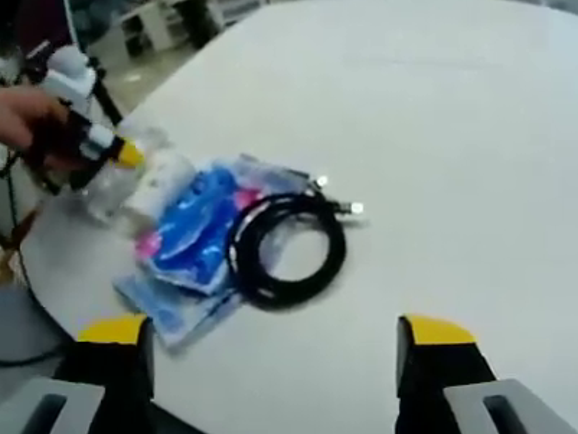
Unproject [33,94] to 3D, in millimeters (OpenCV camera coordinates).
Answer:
(-283, -129, 230)

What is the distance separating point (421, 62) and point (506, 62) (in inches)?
6.86

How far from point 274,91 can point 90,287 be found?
1.343ft

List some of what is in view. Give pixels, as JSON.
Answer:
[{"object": "coiled cable", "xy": [287, 250]}]

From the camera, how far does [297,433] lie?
179 millimetres

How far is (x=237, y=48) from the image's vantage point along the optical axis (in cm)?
69.4

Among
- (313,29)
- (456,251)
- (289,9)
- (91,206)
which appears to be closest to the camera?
(456,251)

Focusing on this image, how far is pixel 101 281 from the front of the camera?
0.304 m

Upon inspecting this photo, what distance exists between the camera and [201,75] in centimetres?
62.4

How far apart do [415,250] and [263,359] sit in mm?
155

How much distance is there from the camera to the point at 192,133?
46.0cm

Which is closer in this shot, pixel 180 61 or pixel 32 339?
pixel 32 339

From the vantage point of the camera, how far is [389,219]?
27.6cm

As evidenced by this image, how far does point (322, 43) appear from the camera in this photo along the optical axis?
579 millimetres

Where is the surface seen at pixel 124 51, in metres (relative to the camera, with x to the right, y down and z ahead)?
(-2.322, -2.322, 3.414)

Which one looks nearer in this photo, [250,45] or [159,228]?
[159,228]

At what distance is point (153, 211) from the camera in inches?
11.99

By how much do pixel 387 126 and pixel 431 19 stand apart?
0.475 meters
